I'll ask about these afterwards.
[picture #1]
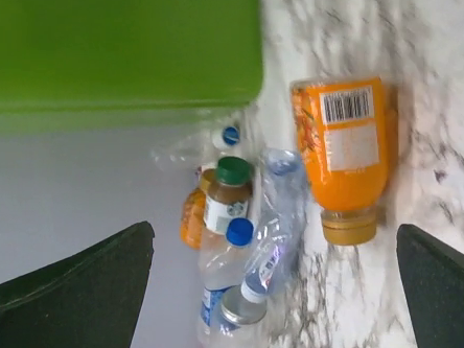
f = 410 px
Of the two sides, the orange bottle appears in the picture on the right.
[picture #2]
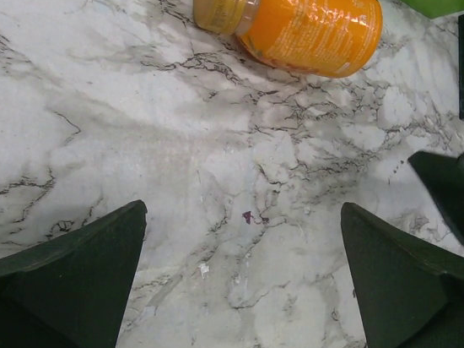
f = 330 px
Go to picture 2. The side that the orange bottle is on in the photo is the right.
